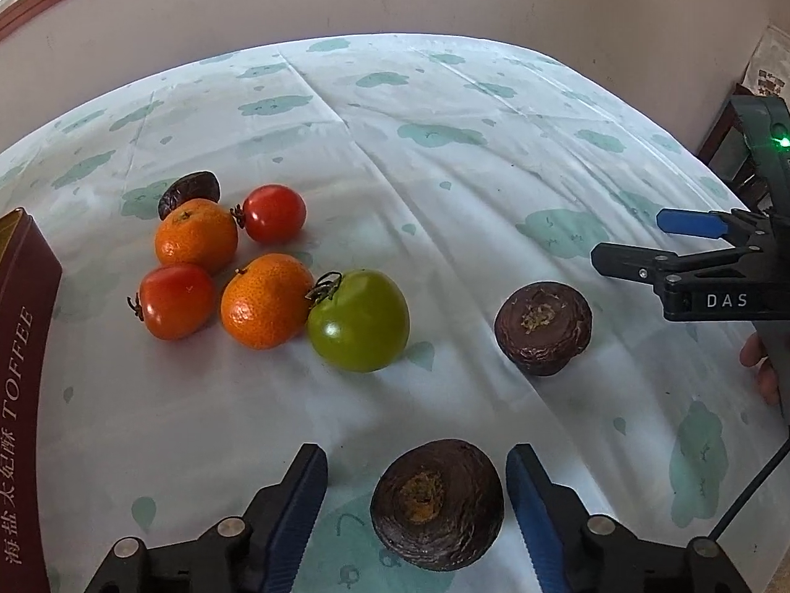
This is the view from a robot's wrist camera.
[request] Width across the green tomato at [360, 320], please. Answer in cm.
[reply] About 3.5 cm.
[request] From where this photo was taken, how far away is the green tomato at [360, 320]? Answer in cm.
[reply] About 12.4 cm.
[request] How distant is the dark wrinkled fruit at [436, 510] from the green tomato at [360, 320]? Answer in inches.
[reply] About 2.5 in.
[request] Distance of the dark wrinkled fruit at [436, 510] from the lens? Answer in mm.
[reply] About 99 mm.
